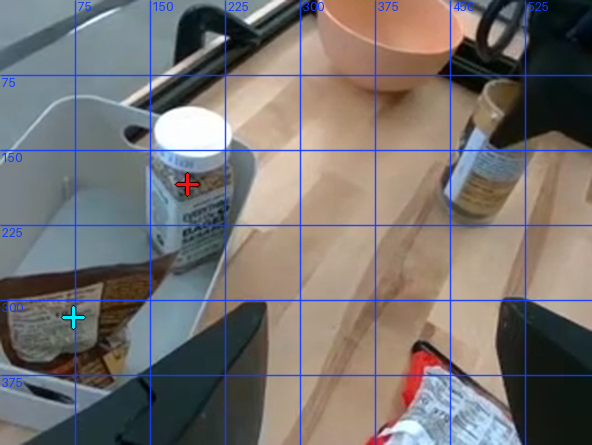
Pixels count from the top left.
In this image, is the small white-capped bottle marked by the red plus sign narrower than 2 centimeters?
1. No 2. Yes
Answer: 1
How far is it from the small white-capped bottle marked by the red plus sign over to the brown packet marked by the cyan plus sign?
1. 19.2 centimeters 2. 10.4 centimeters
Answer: 2
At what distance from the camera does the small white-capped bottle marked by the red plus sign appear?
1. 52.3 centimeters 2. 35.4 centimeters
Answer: 2
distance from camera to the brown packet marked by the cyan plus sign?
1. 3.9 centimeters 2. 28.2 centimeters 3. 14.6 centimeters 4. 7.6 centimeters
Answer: 2
